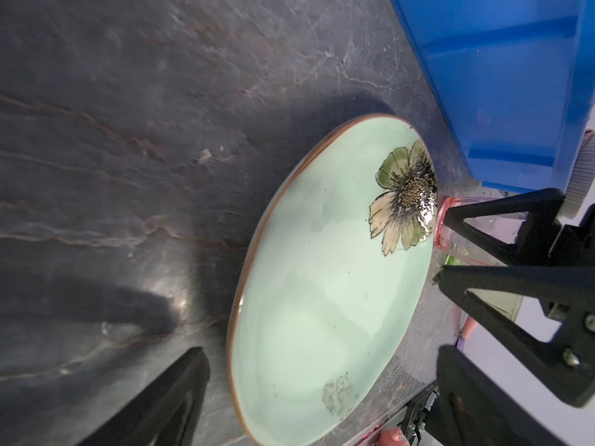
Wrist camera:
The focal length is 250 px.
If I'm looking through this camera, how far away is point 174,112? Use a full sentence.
From the lens, point 174,112 is about 89 mm away.
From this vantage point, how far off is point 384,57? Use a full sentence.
Point 384,57 lies at roughly 155 mm from the camera.
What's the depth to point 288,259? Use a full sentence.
Relative to the camera, point 288,259 sits at a depth of 125 mm.
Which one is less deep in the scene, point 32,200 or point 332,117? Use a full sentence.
In this photo, of point 32,200 and point 332,117, the one closer to the camera is point 32,200.
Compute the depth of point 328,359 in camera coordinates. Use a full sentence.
Seen from the camera, point 328,359 lies at a depth of 175 mm.
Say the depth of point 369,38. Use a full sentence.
Point 369,38 appears at a camera distance of 141 mm.
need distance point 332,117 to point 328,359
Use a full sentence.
The straight-line distance between point 332,117 and point 328,359 is 149 mm.
